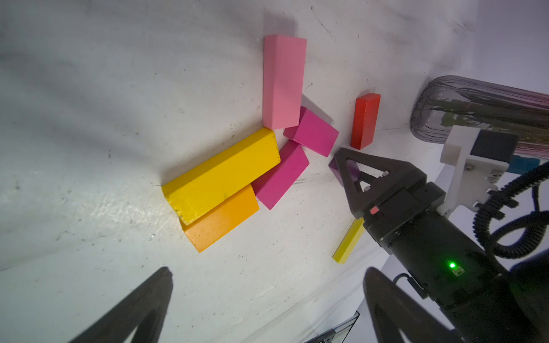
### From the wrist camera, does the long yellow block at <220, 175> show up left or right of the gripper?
left

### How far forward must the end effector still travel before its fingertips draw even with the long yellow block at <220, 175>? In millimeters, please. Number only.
60

